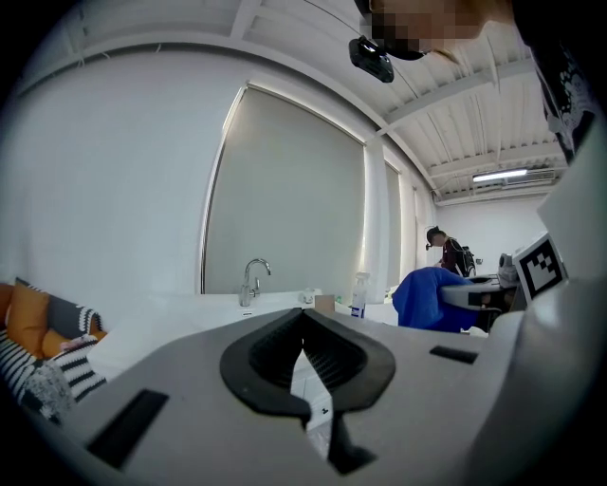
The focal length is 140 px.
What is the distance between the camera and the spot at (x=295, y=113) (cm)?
116.7
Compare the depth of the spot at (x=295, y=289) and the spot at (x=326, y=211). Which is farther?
spot at (x=326, y=211)
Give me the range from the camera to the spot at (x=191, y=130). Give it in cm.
61.1
